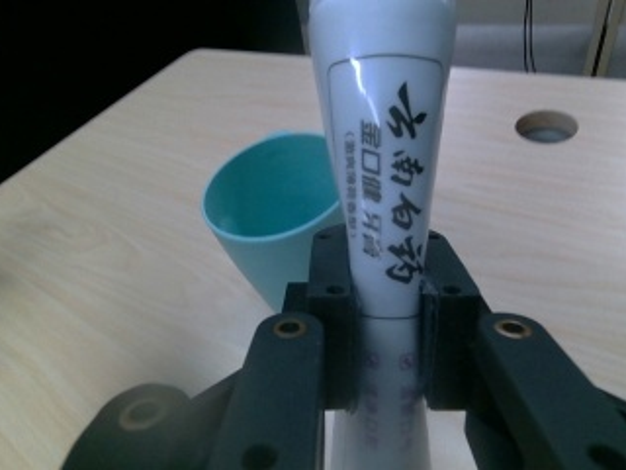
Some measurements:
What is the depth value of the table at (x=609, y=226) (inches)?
10.7 inches.
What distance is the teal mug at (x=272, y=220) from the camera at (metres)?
0.289 metres.
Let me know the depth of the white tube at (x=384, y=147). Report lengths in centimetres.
6.8 centimetres.
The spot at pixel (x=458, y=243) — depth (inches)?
11.6 inches.
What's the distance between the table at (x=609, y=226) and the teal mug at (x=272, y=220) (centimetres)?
22.5 centimetres.
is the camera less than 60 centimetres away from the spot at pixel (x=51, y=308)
Yes.
